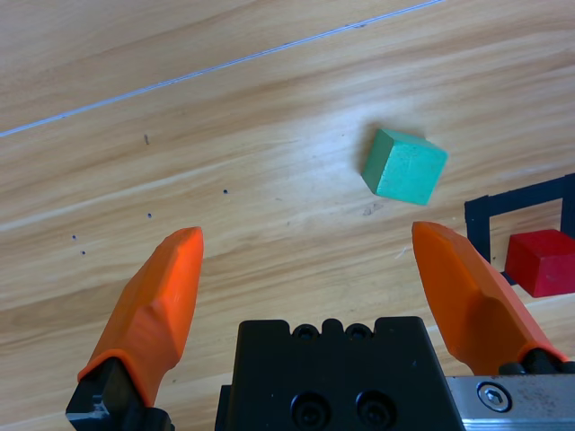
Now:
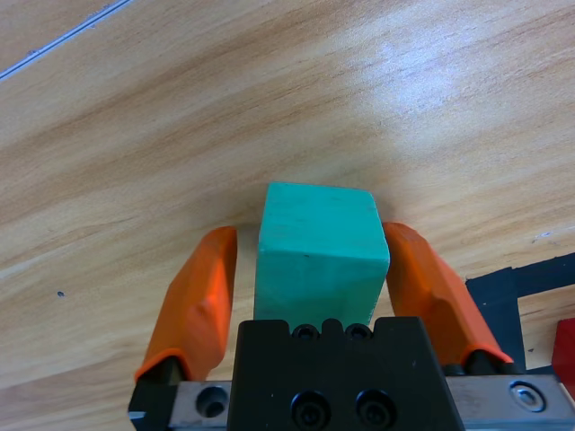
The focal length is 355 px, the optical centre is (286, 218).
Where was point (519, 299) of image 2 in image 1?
[490, 218]
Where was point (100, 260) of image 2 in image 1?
[263, 169]
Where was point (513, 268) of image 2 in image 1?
[489, 195]
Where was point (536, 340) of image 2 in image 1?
[497, 250]
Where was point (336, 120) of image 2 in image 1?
[416, 100]
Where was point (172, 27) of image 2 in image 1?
[355, 44]
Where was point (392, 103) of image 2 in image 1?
[443, 95]
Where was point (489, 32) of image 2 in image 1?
[486, 69]
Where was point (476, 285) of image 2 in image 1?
[469, 205]
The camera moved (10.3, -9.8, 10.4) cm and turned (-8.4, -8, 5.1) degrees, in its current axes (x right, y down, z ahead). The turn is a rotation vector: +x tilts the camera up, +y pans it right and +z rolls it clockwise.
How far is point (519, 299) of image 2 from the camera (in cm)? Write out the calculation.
Same point in image 1: (490, 218)
Lens distortion: small
Without the rotation = (490, 218) rotated by (8.4, 8, -5.1) degrees = (563, 140)
Disparity in y = 140 - 299 = -159 px
Pixels from centre = 140 - 218 = -78 px
Depth = (focal length * move down - pixels from centre * move ahead) / disparity = (355 * (-9.8) - (-78) * 10.4) / (-159) = (-3479 - (-811.2)) / (-159) = -2667.8 / (-159) = 16.8 cm
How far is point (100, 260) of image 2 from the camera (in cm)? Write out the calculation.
Same point in image 1: (263, 169)
Lens distortion: small
Without the rotation = (263, 169) rotated by (8.4, 8, -5.1) degrees = (306, 115)
Disparity in x = 306 - 100 = 206 px
Pixels from centre = 306 - 286 = 20 px
Depth = (focal length * move right - pixels from centre * move ahead) / disparity = (355 * 10.3 - 20 * 10.4) / 206 = (3656.5 - 208) / 206 = 3448.5 / 206 = 16.7 cm
